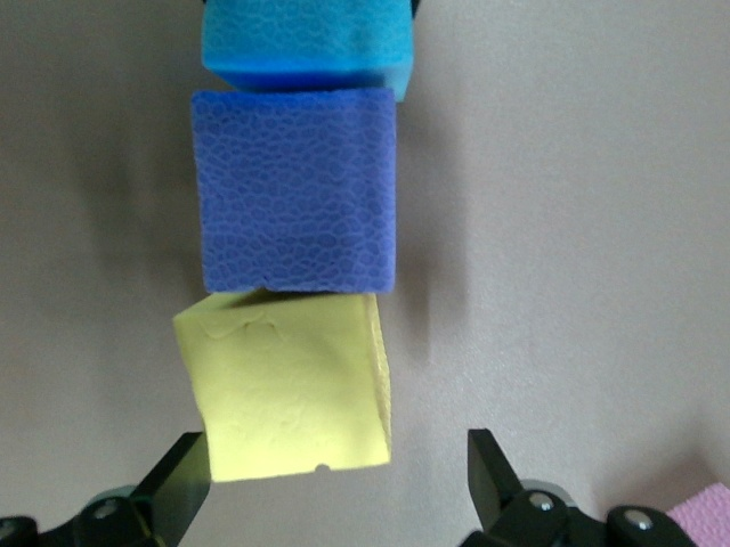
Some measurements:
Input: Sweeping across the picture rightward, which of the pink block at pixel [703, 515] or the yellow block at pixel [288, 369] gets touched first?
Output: The yellow block
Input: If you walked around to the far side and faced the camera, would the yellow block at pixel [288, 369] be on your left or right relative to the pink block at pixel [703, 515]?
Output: Right
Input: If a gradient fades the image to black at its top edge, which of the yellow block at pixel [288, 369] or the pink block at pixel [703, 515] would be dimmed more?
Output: The yellow block
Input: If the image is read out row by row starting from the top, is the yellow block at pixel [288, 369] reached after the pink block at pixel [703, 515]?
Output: No
